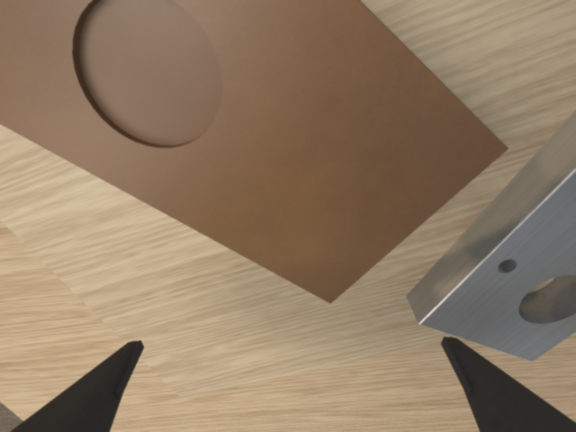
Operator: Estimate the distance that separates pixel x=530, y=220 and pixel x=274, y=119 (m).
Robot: about 0.11 m
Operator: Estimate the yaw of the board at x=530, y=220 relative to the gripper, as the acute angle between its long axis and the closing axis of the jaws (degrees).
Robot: about 65°
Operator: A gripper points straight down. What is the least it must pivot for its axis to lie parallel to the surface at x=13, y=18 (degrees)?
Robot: about 90°
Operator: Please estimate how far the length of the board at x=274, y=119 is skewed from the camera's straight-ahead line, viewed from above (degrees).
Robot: about 53°
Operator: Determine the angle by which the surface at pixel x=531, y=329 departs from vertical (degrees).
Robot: about 90°
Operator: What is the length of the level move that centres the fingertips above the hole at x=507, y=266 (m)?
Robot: about 0.09 m
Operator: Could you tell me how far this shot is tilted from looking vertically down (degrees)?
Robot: about 31°
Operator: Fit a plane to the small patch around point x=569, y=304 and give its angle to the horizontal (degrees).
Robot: about 90°
